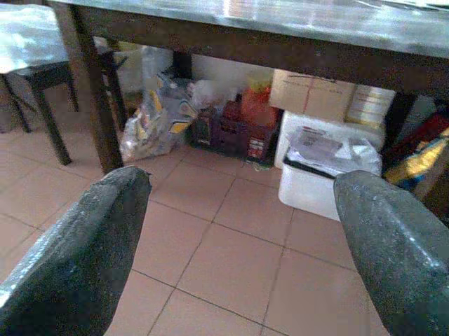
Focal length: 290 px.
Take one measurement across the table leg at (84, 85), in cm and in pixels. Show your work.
Actual size ≈ 8.9 cm
Edge pixels: (75, 88), (102, 81)
Size in pixels = √((102 - 75)² + (88 - 81)²) = 28 px
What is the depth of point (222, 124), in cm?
132.6
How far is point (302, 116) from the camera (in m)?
1.152
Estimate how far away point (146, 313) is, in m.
0.834
